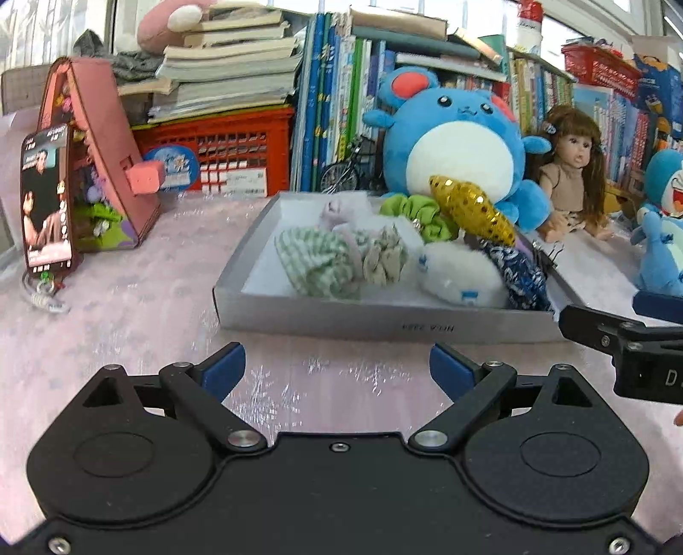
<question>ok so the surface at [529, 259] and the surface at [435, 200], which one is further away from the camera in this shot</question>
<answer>the surface at [435, 200]</answer>
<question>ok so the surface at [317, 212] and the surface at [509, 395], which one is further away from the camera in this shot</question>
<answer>the surface at [317, 212]</answer>
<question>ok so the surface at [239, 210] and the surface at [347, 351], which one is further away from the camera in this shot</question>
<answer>the surface at [239, 210]</answer>
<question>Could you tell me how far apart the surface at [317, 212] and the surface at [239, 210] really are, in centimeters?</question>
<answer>11.0 cm</answer>
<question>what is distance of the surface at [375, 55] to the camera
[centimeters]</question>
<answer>40.4 cm</answer>
